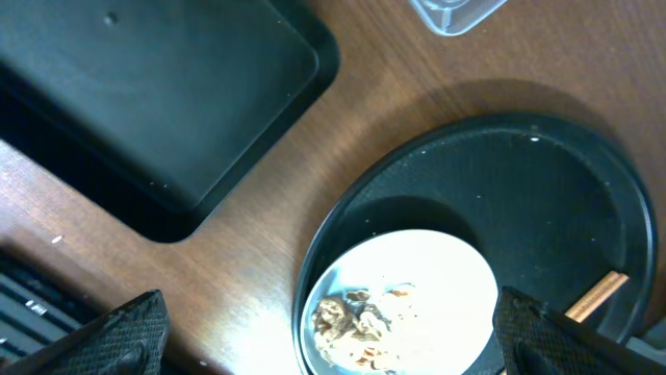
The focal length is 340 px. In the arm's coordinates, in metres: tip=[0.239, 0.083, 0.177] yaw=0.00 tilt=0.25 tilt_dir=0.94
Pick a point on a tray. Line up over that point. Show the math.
Tray: at (512, 180)
Going straight down, the gripper lands at: (299, 170)
Offset right in the image ≈ 0.192 m
Offset up in the image ≈ -0.013 m
Image right, in the arm's axes = (cos(yaw), sin(yaw)) = (cos(0.00), sin(0.00)) = (1.000, 0.000)
Image up, in the arm's axes = (-sin(yaw), cos(yaw)) = (0.000, 1.000)
Move = offset right * image right + offset up * image up = 0.192 * (1.000, 0.000) + (-0.013) * (0.000, 1.000) = (0.192, -0.013) m
Goal = tip + move = (0.239, 0.083) + (0.192, -0.013) = (0.431, 0.070) m
Distance to move = sqrt(0.192^2 + (-0.013)^2) = 0.192 m
Lined up before moving (within 0.02 m)? 0.192 >= 0.02, so no
